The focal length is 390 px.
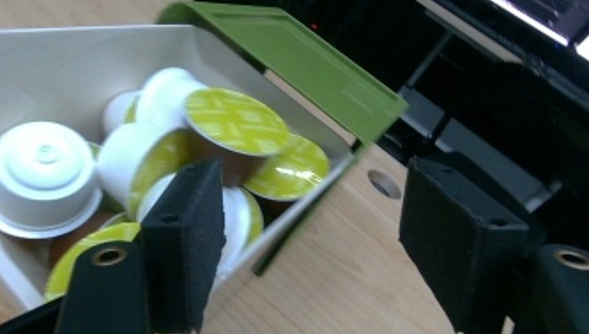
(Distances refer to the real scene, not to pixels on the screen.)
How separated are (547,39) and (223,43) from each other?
64.70 inches

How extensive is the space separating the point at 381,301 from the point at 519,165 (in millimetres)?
1597

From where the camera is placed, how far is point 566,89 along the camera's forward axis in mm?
1402

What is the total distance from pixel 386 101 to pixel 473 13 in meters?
1.491

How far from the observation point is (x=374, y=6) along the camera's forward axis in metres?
1.627

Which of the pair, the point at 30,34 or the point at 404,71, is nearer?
the point at 30,34

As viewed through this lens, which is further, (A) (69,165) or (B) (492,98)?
(B) (492,98)

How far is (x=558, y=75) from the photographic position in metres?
1.449

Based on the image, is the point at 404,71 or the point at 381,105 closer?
the point at 381,105

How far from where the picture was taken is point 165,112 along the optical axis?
199 mm

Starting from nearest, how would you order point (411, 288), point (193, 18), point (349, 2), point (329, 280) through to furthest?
point (193, 18) → point (329, 280) → point (411, 288) → point (349, 2)

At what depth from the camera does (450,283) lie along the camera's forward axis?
0.266 feet

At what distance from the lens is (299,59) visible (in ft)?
0.864

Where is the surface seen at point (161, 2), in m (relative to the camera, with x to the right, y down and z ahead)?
(-0.195, -0.242, 0.557)

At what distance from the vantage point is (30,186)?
0.485 ft

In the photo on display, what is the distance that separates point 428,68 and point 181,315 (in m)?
1.753

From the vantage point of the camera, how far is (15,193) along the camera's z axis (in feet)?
0.475

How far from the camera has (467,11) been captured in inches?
60.25

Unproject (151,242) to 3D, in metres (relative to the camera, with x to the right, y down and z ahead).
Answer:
(-0.026, 0.014, 0.069)

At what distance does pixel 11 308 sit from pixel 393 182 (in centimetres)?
41.4

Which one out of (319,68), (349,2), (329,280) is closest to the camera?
(319,68)

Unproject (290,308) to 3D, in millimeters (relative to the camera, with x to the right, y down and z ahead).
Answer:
(-3, 98, 265)

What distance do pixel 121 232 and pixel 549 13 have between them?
1.798 meters
